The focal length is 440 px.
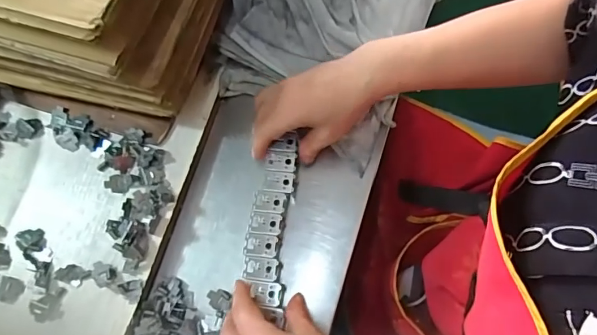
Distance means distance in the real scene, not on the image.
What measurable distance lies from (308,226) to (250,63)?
19.4cm

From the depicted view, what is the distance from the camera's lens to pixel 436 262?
1.482ft

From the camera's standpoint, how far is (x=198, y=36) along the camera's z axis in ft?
1.482

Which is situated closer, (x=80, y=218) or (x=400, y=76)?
(x=400, y=76)

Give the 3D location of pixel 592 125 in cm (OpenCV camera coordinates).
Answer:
(14.7, -2.1, 21.2)

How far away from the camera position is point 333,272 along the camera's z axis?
476 millimetres

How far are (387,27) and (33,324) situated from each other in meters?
0.466

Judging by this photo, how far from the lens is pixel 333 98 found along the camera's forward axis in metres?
0.413

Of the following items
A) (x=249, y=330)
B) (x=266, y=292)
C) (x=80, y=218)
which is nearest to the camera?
(x=249, y=330)

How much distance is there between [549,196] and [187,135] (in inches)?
15.20

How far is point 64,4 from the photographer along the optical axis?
1.061 ft

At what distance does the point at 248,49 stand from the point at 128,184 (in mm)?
195

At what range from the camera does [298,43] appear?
0.489m

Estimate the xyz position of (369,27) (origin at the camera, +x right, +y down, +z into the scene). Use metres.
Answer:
(0.077, -0.152, 0.475)

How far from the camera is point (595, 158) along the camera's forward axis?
0.203m

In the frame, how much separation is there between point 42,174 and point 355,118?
1.124ft

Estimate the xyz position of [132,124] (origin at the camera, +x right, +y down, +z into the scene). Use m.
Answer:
(-0.181, -0.047, 0.500)

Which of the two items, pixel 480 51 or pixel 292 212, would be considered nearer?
pixel 480 51

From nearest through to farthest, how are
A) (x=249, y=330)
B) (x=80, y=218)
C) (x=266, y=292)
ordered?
(x=249, y=330)
(x=266, y=292)
(x=80, y=218)

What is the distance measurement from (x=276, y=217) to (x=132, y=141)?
181 millimetres

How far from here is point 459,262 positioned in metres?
0.416

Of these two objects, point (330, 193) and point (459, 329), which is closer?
point (459, 329)

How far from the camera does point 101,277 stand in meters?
0.453
